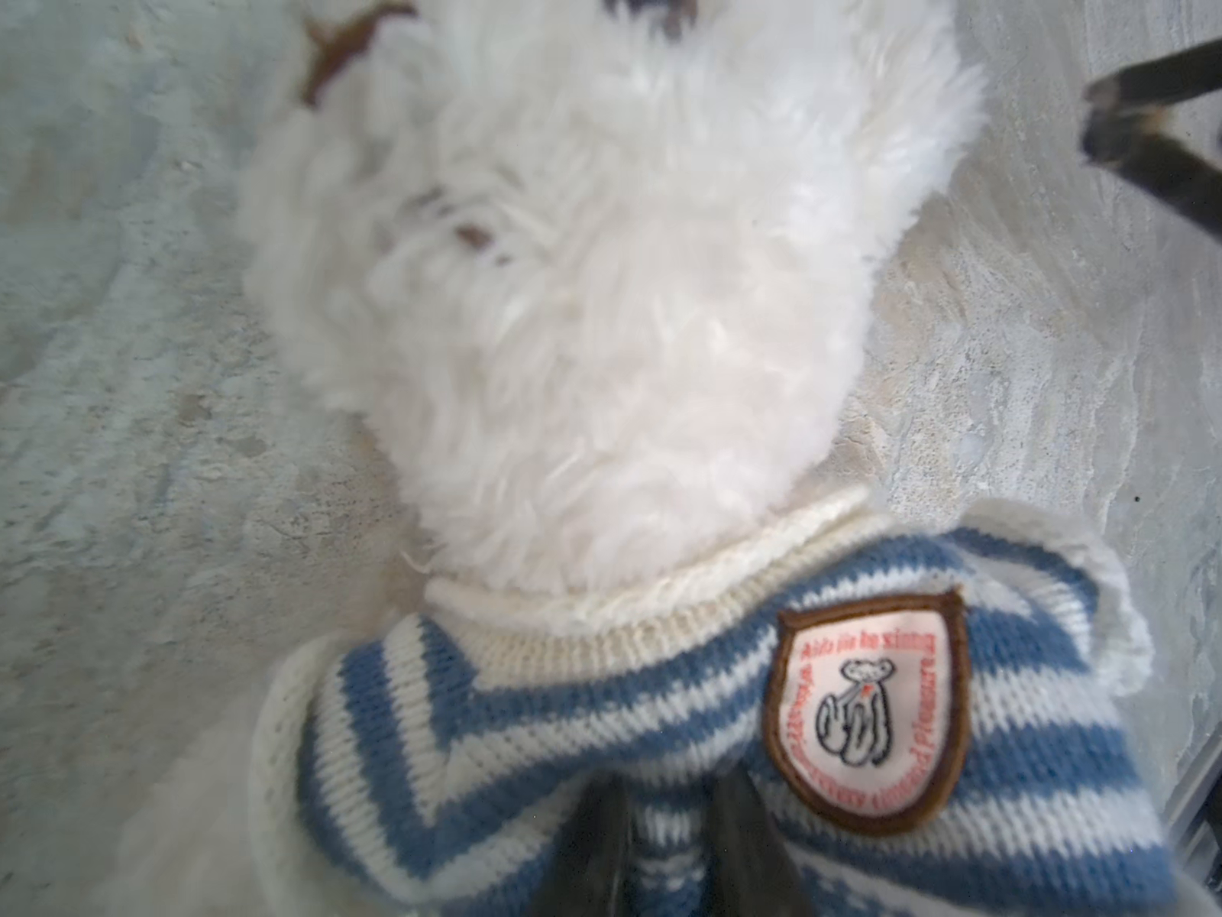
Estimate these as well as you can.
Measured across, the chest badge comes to 3 centimeters.
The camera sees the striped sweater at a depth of 8 centimeters.
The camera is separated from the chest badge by 8 centimeters.
